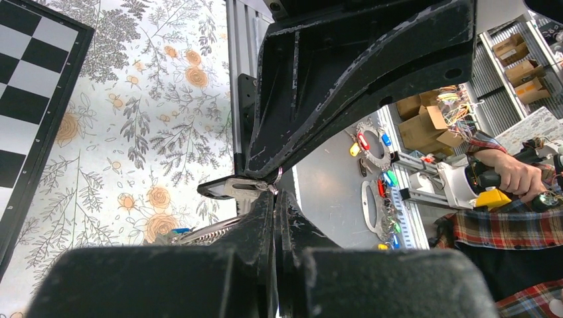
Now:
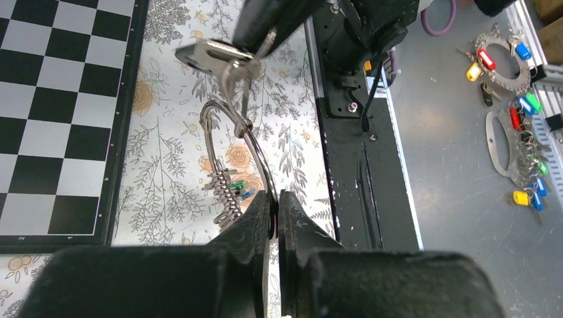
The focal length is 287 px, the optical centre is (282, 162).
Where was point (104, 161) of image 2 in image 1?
[11, 189]
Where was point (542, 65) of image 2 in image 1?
[397, 151]
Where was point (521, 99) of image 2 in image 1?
[385, 174]
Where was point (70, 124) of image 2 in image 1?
out of view
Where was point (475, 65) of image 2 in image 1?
[356, 144]
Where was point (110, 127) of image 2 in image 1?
[26, 154]
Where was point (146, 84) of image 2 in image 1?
[72, 116]
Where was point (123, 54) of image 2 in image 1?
[55, 85]
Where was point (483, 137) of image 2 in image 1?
[359, 200]
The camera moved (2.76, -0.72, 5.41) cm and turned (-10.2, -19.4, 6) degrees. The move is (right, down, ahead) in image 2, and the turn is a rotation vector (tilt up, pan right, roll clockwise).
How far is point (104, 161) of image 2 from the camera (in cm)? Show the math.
Match in image 1: (11, 189)
Lens distortion: small
Corrected for the turn = (11, 189) rotated by (10.2, 19.4, -6) degrees = (156, 155)
Parallax in x = 156 − 104 = 52 px
Pixels from centre = 156 − 282 = -126 px
Depth = (focal length × move right − pixels from centre × move ahead) / parallax = (287 × 2.76 − (-126) × 5.41) / 52 = (792.12 − (-681.66)) / 52 = 1473.78 / 52 = 28.3 cm
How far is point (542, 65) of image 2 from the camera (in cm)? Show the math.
Match in image 1: (397, 151)
Lens distortion: small
Corrected for the turn = (397, 151) rotated by (10.2, 19.4, -6) degrees = (534, 68)
Parallax in x = 534 − 542 = -8 px, too small to triangulate
Depth by eye ≈ 57.4 cm
